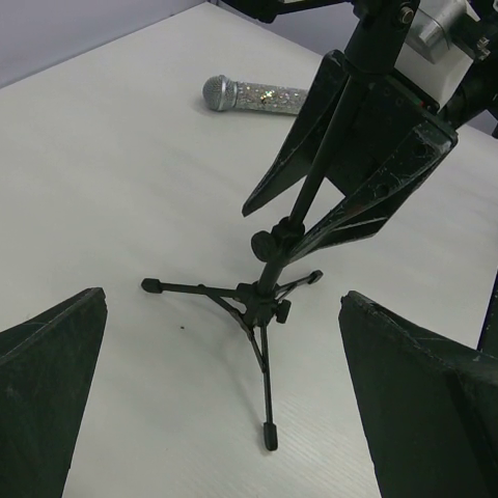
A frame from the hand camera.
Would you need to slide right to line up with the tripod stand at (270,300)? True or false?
true

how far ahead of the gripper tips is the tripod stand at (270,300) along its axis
0.112 meters forward.

